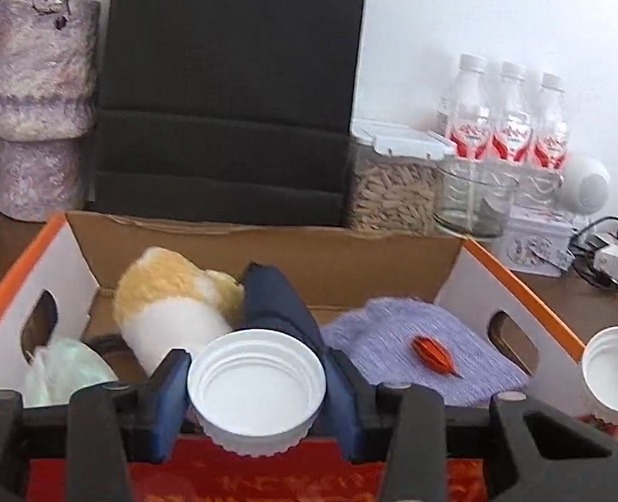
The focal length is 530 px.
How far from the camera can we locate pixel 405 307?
358 mm

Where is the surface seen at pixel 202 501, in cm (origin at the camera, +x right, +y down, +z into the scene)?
(-4.2, 10.5, 19.8)

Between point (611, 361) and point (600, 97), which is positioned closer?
point (611, 361)

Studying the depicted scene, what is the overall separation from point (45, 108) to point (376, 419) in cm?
49.3

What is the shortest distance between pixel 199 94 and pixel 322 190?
0.158 meters

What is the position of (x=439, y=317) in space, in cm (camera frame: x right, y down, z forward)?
(8.5, 4.3, 33.3)

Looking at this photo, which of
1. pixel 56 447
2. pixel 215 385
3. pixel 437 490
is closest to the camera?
pixel 437 490

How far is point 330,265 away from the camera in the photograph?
16.50 inches

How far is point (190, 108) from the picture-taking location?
49.6cm

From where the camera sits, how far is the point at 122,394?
96 mm

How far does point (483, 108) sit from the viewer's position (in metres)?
0.596

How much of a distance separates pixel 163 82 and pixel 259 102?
0.098m

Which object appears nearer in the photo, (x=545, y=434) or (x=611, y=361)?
(x=545, y=434)

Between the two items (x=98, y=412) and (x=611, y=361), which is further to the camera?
(x=611, y=361)

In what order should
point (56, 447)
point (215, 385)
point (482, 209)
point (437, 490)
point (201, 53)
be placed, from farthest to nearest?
point (482, 209)
point (201, 53)
point (215, 385)
point (56, 447)
point (437, 490)

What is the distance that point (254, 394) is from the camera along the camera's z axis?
12.0 cm

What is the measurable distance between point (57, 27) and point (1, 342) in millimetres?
350

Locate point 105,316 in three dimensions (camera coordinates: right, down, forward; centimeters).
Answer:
(-15.0, 4.9, 36.8)

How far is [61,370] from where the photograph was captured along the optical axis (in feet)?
0.647

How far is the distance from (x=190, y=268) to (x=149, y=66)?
0.903ft

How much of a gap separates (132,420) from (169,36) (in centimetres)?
46.0

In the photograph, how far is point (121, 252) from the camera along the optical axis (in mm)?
386

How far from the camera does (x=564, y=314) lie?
48.6cm
